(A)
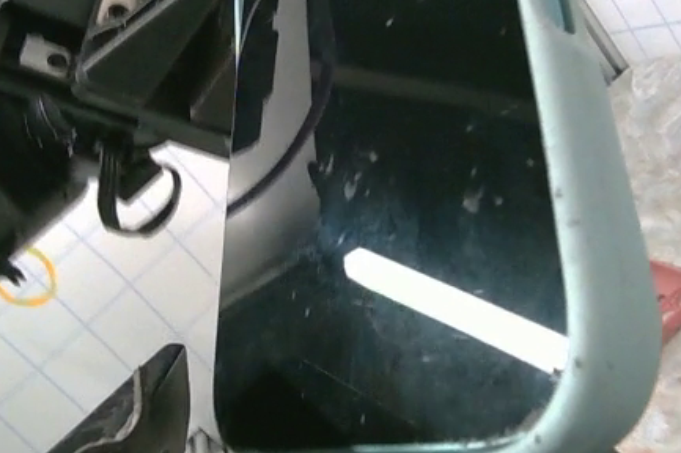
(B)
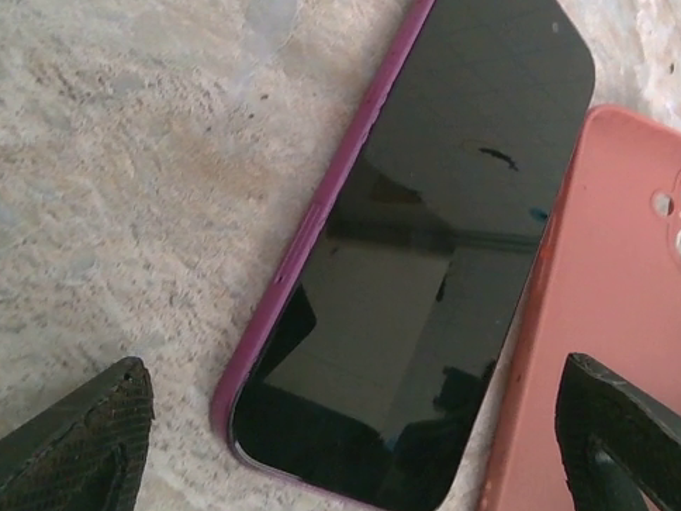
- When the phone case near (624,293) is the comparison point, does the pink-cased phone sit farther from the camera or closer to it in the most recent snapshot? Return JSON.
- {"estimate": "closer"}
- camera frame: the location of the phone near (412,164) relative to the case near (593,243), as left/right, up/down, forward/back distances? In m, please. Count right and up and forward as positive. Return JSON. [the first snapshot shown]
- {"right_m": -0.013, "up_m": 0.007, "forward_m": 0.020}
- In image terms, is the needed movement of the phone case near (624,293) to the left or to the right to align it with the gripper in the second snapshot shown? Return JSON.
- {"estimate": "left"}
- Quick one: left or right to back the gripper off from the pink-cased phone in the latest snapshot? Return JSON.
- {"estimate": "right"}
